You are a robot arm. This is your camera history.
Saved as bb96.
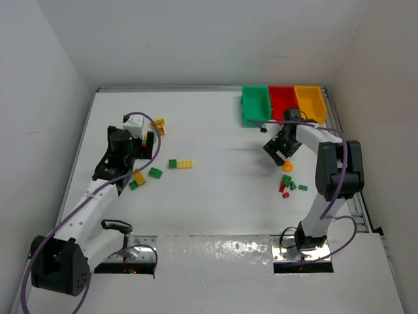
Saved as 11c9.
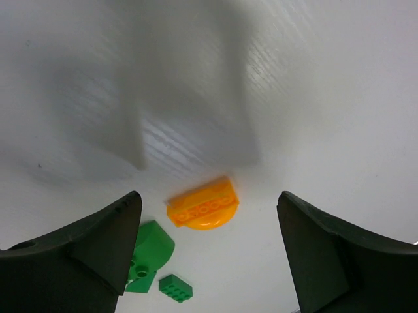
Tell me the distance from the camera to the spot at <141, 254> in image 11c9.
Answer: 180 mm
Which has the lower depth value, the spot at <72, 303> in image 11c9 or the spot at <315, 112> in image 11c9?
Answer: the spot at <72, 303> in image 11c9
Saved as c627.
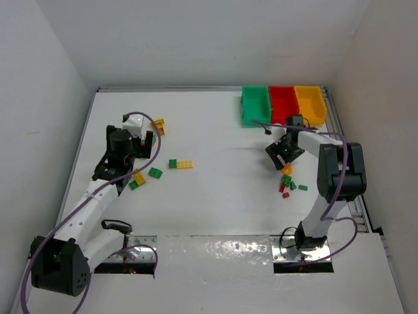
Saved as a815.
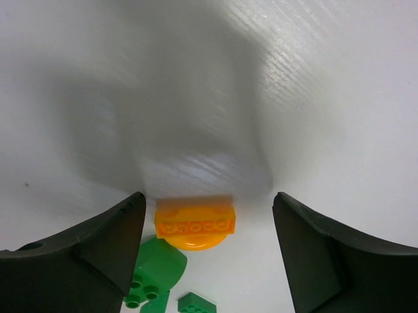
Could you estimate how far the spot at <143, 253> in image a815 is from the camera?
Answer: 164 mm
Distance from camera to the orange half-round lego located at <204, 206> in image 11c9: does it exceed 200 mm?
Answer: no
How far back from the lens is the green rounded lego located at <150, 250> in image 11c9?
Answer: 183 mm
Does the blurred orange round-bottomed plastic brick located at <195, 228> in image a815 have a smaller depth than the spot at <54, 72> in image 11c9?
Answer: no
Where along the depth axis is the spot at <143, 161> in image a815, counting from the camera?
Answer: 137 mm
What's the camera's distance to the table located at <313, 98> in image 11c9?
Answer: 147 mm
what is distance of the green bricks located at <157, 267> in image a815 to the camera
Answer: 163 mm
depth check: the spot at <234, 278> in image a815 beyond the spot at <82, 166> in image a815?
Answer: yes
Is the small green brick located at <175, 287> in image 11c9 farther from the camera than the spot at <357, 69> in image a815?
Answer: yes
